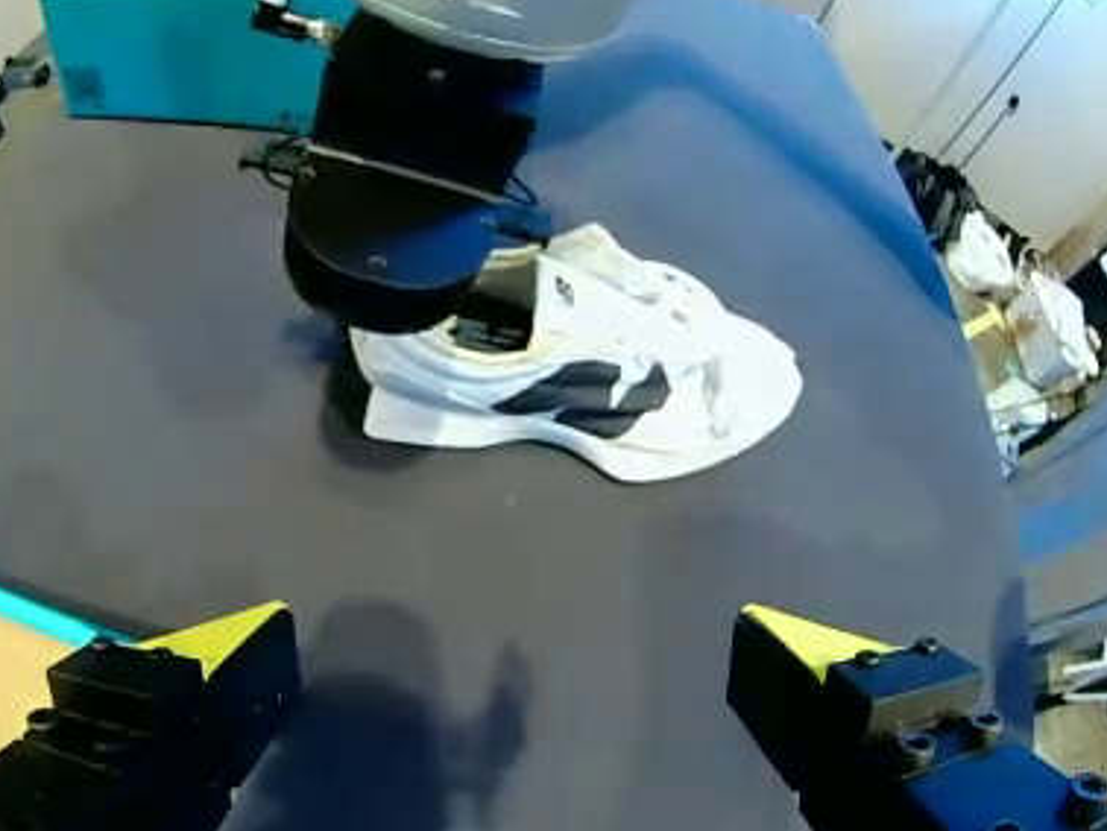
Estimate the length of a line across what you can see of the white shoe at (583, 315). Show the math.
True size ≈ 13.0 cm
Edges: (561, 449), (599, 227)
Size in pixels = √((599 − 561)² + (449 − 227)²) = 225 px
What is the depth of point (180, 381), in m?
0.34
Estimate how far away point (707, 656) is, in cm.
33.3
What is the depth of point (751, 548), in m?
0.38
